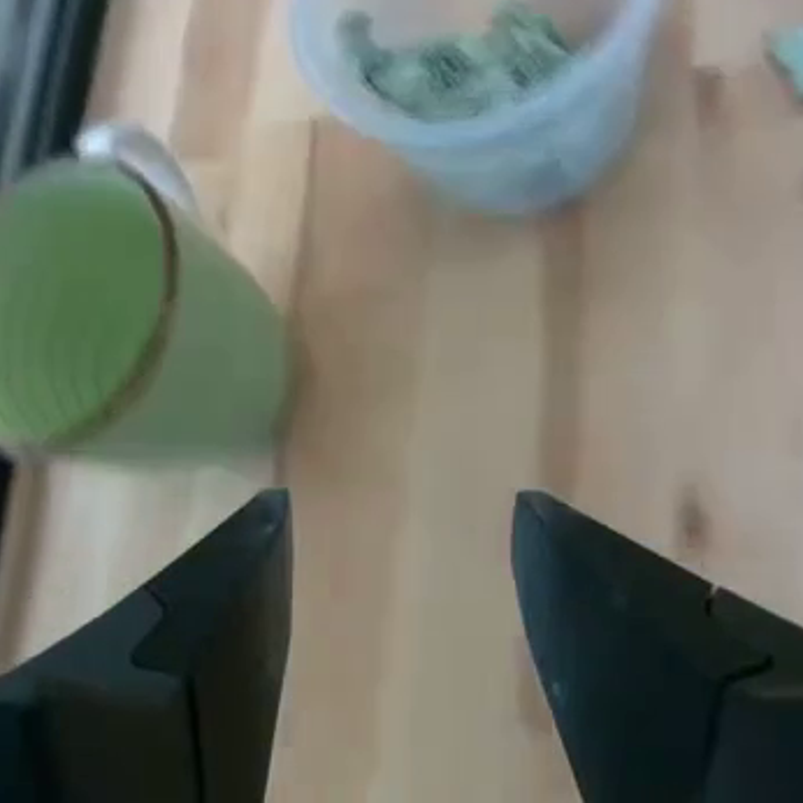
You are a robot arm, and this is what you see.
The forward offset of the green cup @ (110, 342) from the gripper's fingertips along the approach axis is 133 millimeters.
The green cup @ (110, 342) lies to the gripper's left.
